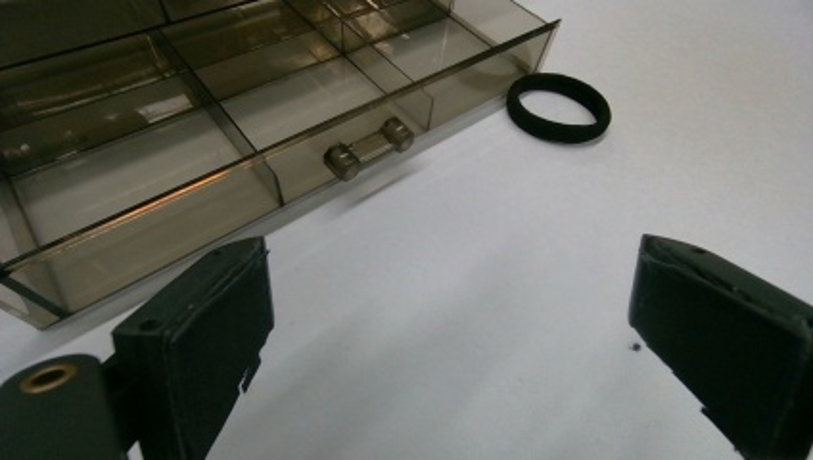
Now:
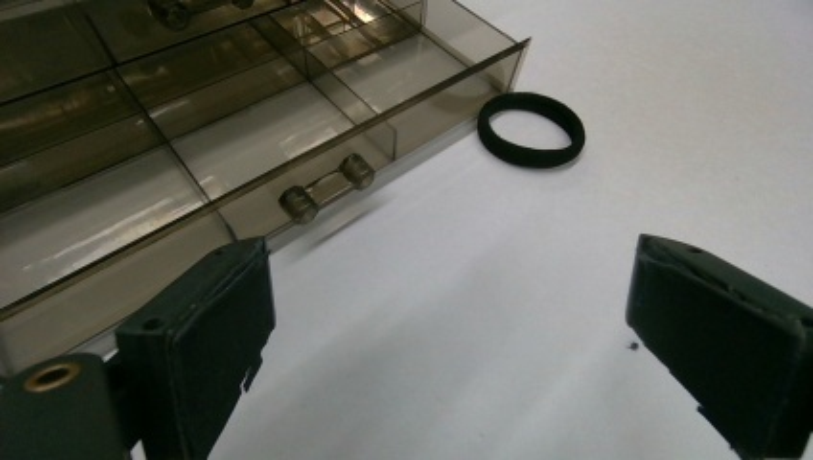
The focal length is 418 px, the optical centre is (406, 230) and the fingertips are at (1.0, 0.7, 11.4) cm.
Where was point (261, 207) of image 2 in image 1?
[306, 163]
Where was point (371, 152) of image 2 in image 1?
[407, 120]
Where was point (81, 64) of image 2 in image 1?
[140, 17]
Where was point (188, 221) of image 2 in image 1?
[235, 170]
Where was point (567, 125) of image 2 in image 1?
[593, 106]
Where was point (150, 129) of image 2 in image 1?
[199, 88]
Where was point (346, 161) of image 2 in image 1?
[387, 124]
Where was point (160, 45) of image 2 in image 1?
[212, 6]
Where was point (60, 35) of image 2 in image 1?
out of view
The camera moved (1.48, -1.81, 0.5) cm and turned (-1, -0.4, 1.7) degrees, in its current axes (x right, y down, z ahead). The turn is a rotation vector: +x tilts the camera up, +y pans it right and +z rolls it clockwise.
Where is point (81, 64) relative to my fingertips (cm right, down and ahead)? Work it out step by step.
Match in image 1: (140, 17)
Lens distortion: small
Without the rotation = (140, 17) rotated by (1, 0.4, -1.7) degrees = (135, 17)
Shift in x = 135 - 81 = 54 px
Pixels from centre = 135 - 406 = -271 px
Depth = (focal length * move right - pixels from centre * move ahead) / shift = (418 * 1.48 - (-271) * 0.5) / 54 = (618.64 - (-135.5)) / 54 = 754.14 / 54 = 14.0 cm
Right of the camera = (x - centre x) * depth / focal length = (81 - 406) * 14.0 / 418 = -10.9 cm
Down from the camera = (y - centre y) * depth / focal length = (64 - 230) * 14.0 / 418 = -5.6 cm
Offset = (right, down, depth) - fingertips = (-10.9, -5.6, 14.0) - (1.0, 0.7, 11.4) = (-11.9, -6.3, 2.6) cm
Between the fingers? no
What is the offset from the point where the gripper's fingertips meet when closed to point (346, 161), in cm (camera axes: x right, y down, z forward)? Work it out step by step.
Match in image 1: (387, 124)
Lens distortion: small
Without the rotation = (387, 124) rotated by (1, 0.4, -1.7) degrees = (387, 117)
Shift in y = 117 - 161 = -44 px
Pixels from centre = 117 - 230 = -113 px
Depth = (focal length * move down - pixels from centre * move ahead) / shift = (418 * (-1.81) - (-113) * 0.5) / (-44) = (-756.58 - (-56.5)) / (-44) = -700.08 / (-44) = 15.9 cm
Right of the camera = (x - centre x) * depth / focal length = (346 - 406) * 15.9 / 418 = -2.3 cm
Down from the camera = (y - centre y) * depth / focal length = (161 - 230) * 15.9 / 418 = -2.6 cm
Offset = (right, down, depth) - fingertips = (-2.3, -2.6, 15.9) - (1.0, 0.7, 11.4) = (-3.3, -3.3, 4.5) cm
Between the fingers? no
